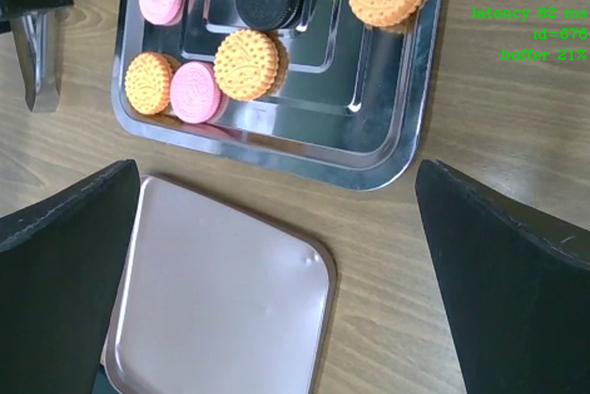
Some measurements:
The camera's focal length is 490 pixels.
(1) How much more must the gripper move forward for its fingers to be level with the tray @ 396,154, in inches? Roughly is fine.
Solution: 3
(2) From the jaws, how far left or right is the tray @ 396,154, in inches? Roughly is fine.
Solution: right: 3
